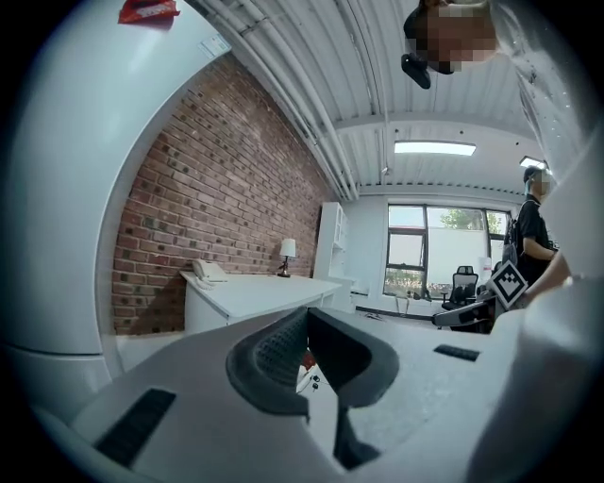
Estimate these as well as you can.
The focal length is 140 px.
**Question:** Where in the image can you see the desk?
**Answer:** x=254, y=289

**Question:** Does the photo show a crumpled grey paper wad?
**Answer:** no

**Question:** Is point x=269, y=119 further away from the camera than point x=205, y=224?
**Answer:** yes

